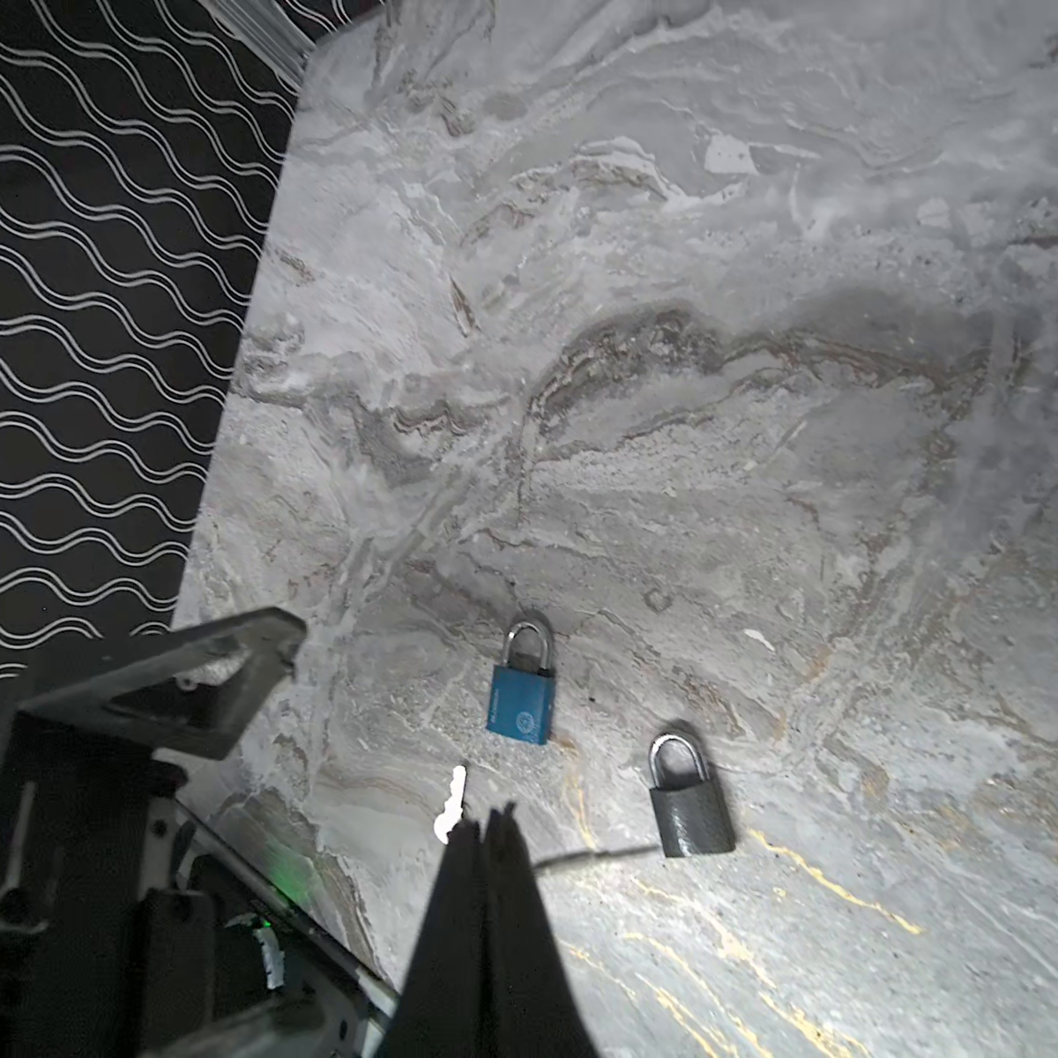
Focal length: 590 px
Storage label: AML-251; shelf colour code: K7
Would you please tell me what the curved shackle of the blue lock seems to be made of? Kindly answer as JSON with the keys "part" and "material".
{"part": "shackle", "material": "metal"}
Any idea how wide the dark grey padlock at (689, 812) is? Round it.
3 cm
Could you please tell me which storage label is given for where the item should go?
The storage label given is AML-251.
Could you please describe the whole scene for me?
A robot gripper with dark, pointed fingers is held over a grey, marble-patterned surface. Two padlocks, one blue and one dark grey, lie on the surface along with a bright, key-shaped object. To the upper left there is a black area with a pattern of wavy white lines.
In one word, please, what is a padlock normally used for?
Securing
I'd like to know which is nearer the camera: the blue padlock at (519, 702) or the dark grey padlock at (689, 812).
the dark grey padlock
